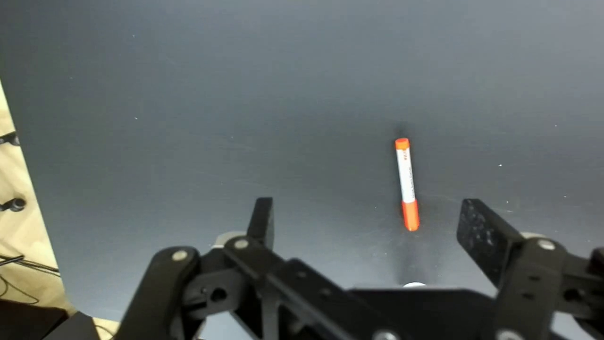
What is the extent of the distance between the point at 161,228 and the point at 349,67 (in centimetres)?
41.0

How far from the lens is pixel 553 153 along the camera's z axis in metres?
0.434

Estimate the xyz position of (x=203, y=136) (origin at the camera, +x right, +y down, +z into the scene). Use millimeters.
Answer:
(-143, -50, 496)

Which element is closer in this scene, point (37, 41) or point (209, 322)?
point (37, 41)

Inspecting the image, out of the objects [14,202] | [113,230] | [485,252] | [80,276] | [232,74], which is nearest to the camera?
[485,252]

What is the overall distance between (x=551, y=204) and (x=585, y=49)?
0.658 feet

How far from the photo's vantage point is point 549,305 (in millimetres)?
81

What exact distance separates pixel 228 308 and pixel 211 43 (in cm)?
39.0

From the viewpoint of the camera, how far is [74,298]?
0.721 metres

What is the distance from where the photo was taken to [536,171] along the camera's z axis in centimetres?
44.8

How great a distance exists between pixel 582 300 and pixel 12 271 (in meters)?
2.850

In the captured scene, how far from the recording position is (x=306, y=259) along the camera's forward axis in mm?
574

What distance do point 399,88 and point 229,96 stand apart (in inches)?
8.67

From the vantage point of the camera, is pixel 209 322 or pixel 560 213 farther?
pixel 209 322

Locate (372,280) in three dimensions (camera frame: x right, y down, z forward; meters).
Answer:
(0.114, 0.181, 0.574)

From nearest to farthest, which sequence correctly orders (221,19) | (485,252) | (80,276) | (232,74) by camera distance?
1. (485,252)
2. (221,19)
3. (232,74)
4. (80,276)

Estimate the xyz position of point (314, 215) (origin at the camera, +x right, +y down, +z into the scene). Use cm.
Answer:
(1.7, 6.7, 52.8)

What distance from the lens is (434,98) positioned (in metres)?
0.424

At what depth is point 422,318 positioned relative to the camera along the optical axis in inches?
3.35

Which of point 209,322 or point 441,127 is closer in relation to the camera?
point 441,127

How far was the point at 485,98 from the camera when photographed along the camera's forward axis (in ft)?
1.361

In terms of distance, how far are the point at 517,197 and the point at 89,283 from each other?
77.4 cm

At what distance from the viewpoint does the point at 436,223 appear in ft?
1.653
